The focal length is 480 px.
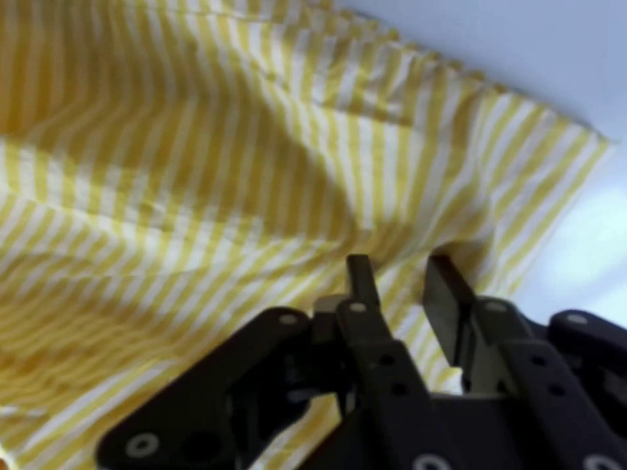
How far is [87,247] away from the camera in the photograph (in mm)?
197

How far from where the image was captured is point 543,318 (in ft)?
0.61

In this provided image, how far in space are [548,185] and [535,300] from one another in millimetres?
49

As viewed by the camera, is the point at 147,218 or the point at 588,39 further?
the point at 147,218

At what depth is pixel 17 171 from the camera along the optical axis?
0.586 ft

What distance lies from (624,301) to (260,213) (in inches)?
5.47

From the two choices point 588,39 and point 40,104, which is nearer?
point 588,39

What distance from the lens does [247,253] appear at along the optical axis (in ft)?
0.61

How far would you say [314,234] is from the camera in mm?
178

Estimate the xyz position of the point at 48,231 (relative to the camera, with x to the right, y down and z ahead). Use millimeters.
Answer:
(-109, -1, 195)

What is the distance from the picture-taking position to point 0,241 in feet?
0.65

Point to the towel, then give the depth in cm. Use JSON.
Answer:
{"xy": [526, 156], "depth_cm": 15.9}

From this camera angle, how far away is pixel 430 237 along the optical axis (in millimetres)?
170

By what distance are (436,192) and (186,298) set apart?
10.9cm

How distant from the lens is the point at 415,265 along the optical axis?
17.4 cm

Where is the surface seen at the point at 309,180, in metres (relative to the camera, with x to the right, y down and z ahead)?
(-0.001, -0.020, 0.173)

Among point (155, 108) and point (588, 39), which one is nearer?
point (588, 39)

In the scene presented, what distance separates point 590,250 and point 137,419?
0.527 ft
